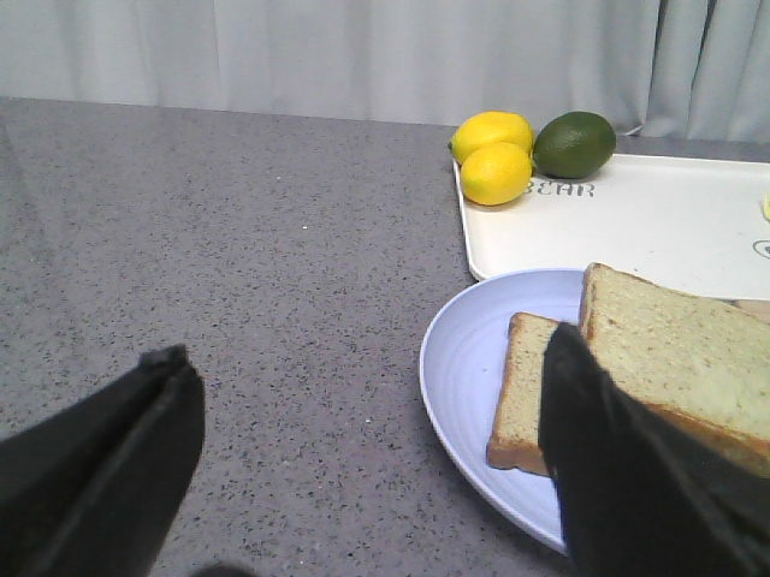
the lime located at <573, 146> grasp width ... 7.8 cm
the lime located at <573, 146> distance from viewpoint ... 58.6 cm
